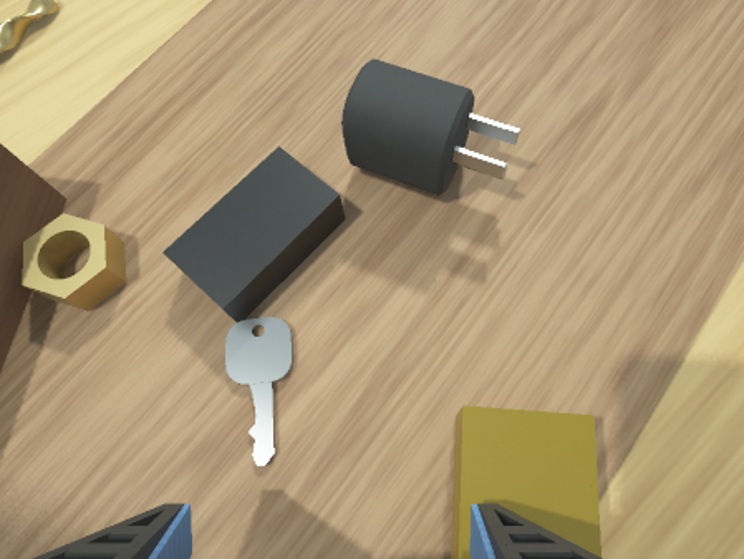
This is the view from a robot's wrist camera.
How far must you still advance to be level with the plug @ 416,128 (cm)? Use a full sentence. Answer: Looking down the gripper's axis, the fingertips are behind the plug @ 416,128 by 4.5 cm.
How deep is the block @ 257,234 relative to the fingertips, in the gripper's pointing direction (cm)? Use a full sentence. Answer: Depth-wise, along the approach, the block @ 257,234 lies in front of the fingers by 5.2 cm.
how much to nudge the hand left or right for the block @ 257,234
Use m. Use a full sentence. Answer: Compared with the fingertips, the block @ 257,234 sits off to the side by 0.026 m left.
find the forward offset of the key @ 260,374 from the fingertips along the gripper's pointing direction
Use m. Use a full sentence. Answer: Depth-wise, along the approach, the key @ 260,374 lies in front of the fingers by 0.046 m.
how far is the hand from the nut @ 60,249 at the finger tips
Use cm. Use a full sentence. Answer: The gap from the gripper tips to the nut @ 60,249 is around 12.8 cm.
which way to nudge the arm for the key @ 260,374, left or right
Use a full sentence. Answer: Compared with the jaws, the key @ 260,374 is off to the left.
